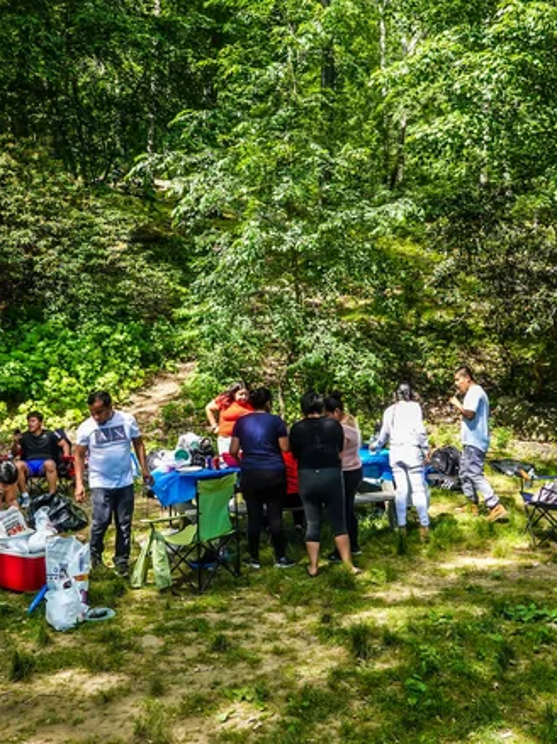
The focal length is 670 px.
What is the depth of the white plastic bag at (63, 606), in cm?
511.7
